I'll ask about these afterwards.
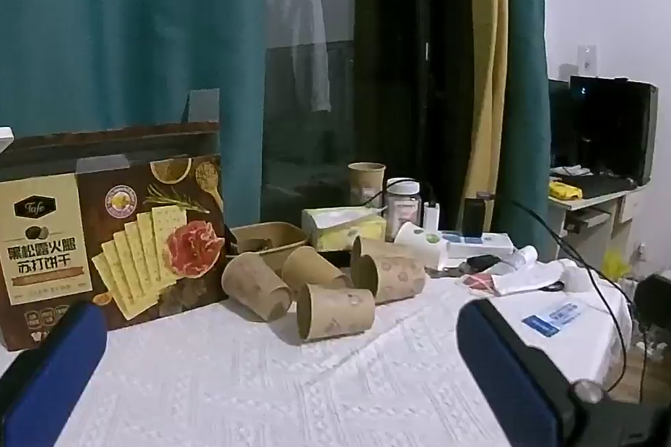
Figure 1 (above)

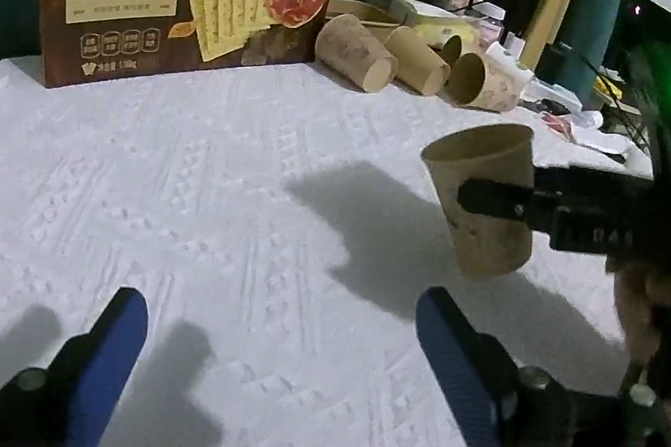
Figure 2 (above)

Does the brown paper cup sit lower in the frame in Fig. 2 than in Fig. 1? No.
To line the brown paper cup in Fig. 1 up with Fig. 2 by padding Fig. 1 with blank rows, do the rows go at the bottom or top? Bottom.
